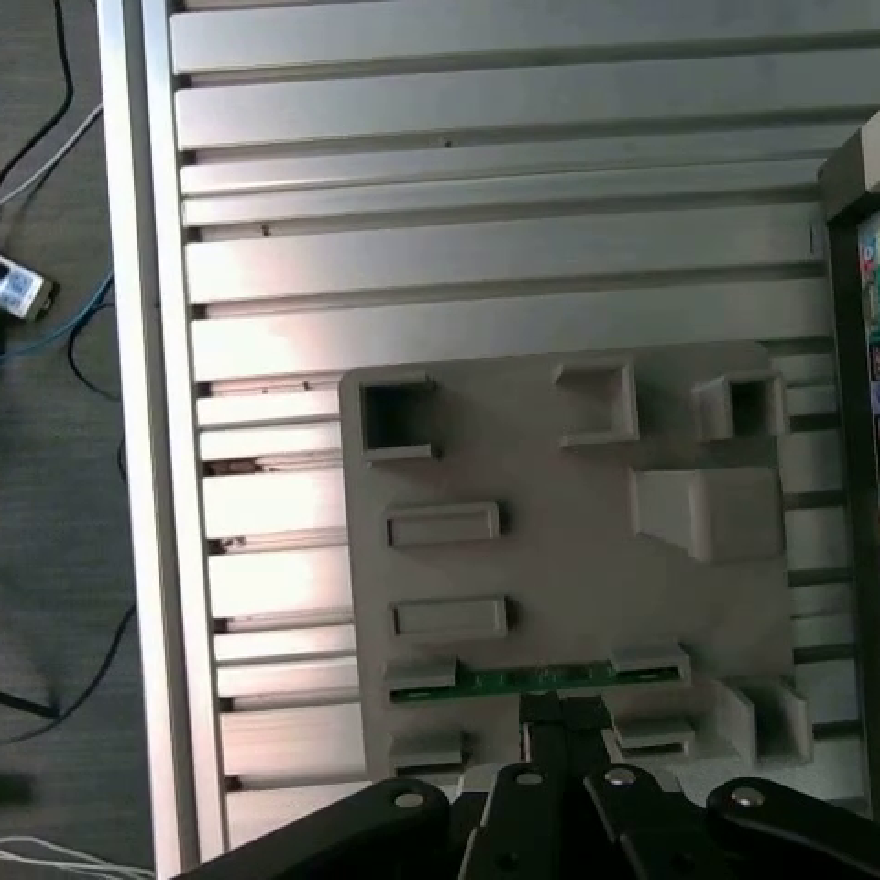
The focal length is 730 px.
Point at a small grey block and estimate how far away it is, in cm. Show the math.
Pixel: (431, 618)
Opposite edges: (393, 623), (507, 617)
Size in the image = sqrt((507 - 393)^2 + (623 - 617)^2) = 114 px
Actual size ≈ 5.5 cm
Distance from the camera = focal length * actual size / size in the image = 730 * 5.5 / 114 = 35.2 cm
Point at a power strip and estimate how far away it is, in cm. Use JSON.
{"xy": [24, 292], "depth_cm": 115.4}
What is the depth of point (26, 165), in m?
1.188
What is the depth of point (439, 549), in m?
0.358
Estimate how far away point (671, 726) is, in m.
0.350
